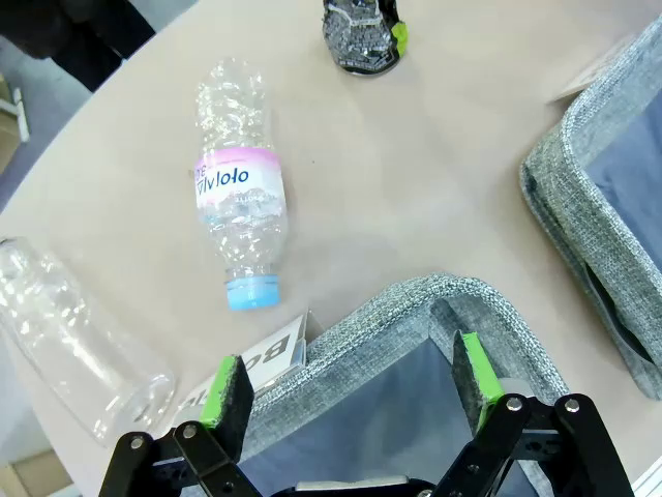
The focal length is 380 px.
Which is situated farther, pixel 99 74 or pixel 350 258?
pixel 99 74

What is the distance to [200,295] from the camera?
0.871 ft

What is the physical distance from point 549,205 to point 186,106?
0.283 meters

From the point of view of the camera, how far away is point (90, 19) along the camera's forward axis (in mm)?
790

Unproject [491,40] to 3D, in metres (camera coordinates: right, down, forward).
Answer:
(0.130, -0.172, 0.251)

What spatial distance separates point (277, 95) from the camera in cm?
27.2

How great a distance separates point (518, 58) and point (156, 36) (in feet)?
1.092

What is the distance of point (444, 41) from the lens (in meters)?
0.256

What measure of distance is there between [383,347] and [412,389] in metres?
0.037

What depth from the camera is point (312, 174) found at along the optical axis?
26.1 cm

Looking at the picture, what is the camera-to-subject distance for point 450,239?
0.797 feet

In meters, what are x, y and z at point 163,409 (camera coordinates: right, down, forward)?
(-0.134, 0.124, 0.263)

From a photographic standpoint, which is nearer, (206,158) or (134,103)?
(206,158)

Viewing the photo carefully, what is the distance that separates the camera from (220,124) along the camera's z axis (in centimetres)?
23.2

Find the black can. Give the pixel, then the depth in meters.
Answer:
(362, 37), 0.219 meters

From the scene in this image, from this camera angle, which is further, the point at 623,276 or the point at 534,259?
the point at 534,259

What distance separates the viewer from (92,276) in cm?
28.4

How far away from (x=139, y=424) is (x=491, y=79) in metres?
0.395
